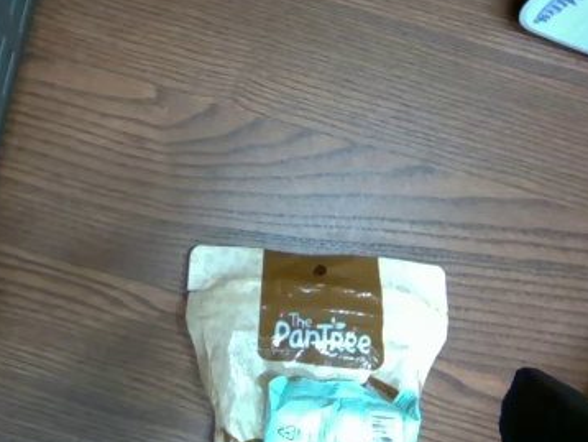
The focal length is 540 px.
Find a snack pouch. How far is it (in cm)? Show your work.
Position in the image: (317, 329)
Edges: (201, 373), (426, 373)
Apparent size = 426 − 201 = 225 px
Physical size ≈ 13.0 cm
Depth = focal length × physical size / apparent size = 540 × 13.0 / 225 = 31.2 cm
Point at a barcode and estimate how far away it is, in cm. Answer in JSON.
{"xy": [383, 421], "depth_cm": 27.1}
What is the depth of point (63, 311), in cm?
32.6
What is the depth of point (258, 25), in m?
0.35
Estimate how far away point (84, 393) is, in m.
0.32
